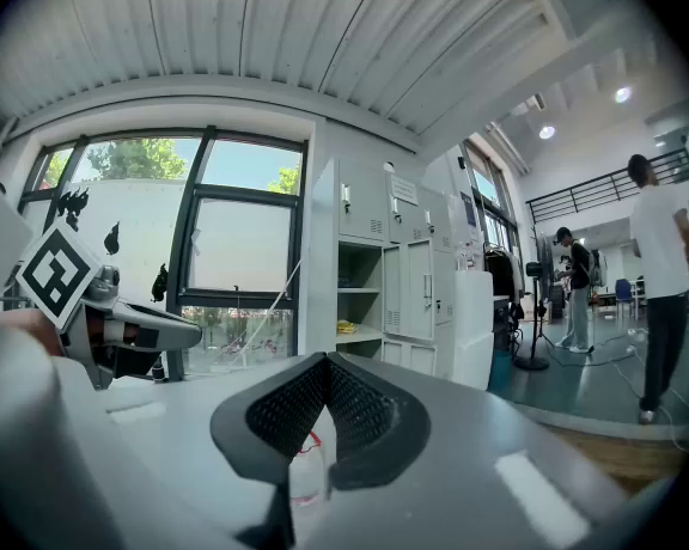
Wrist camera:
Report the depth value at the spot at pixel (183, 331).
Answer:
about 14.6 centimeters
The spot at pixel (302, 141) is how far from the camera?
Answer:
about 148.3 centimeters
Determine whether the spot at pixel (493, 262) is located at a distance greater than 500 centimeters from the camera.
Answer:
no
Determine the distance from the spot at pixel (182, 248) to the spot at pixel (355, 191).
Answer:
about 124.9 centimeters
